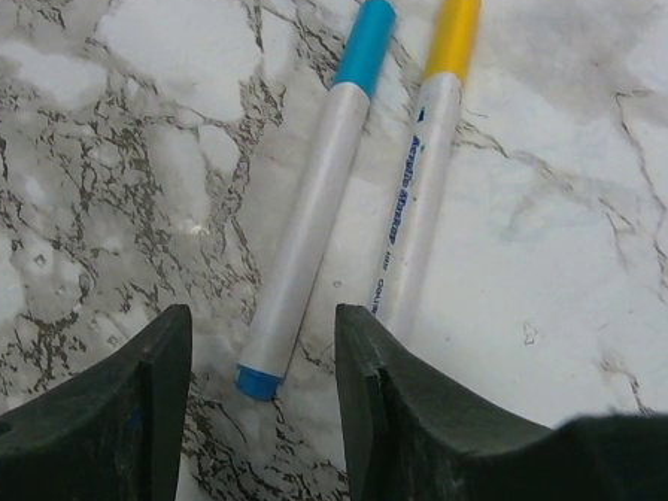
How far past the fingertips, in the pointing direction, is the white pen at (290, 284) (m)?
~0.015 m

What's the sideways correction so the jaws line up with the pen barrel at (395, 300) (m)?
right by 0.035 m

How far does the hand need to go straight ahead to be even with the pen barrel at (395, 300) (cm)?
~0.7 cm

